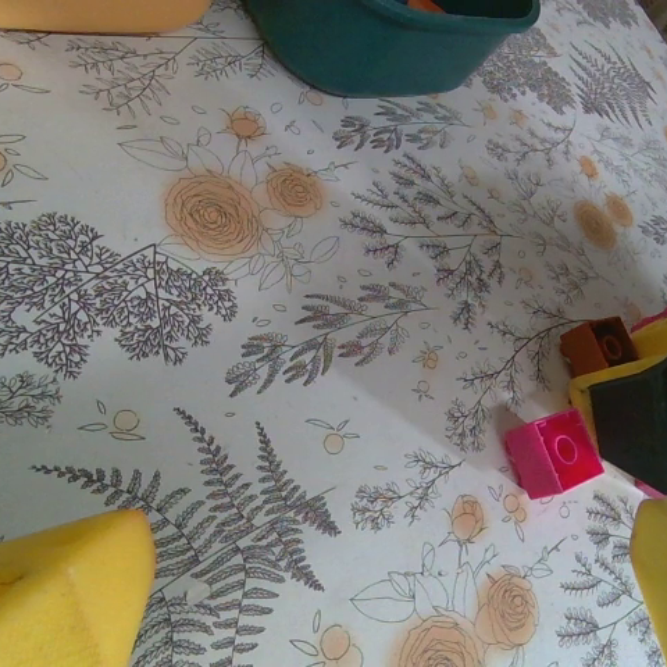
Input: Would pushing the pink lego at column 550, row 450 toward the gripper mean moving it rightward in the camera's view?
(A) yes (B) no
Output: (B)
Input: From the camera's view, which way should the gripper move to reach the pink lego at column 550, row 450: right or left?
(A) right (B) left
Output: (A)
